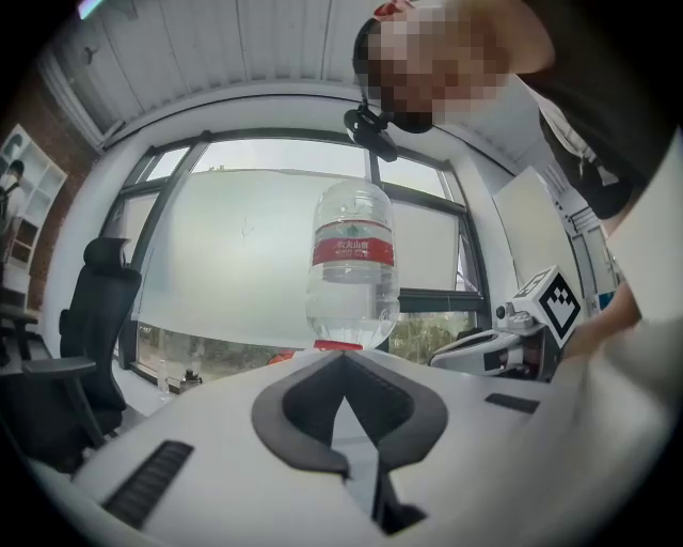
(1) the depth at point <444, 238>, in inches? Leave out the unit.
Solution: 48.0
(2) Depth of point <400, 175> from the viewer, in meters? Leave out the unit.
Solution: 1.313
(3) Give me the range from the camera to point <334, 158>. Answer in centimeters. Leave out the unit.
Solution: 121.2
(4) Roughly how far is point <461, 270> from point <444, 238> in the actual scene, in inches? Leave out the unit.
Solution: 12.6
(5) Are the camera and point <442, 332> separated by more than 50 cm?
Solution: yes
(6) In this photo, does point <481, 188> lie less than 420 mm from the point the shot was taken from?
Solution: no
